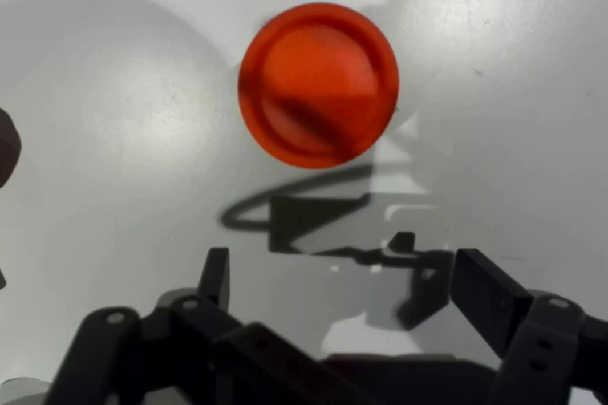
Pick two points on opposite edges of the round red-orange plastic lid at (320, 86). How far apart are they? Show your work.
Physical span ≈ 5.1 cm
Endpoints: (237, 86), (398, 86)
Span in pixels = 398 - 237 = 161 px
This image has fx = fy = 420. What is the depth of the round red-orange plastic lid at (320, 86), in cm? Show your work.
Depth = focal length * physical span / span in pixels = 420 * 5.1 / 161 = 13.3 cm
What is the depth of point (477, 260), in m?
0.144
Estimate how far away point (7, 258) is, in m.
0.227
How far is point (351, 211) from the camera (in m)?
0.198
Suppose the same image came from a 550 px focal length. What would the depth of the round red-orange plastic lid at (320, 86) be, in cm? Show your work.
Depth = focal length * physical span / span in pixels = 550 * 5.1 / 161 = 17.4 cm
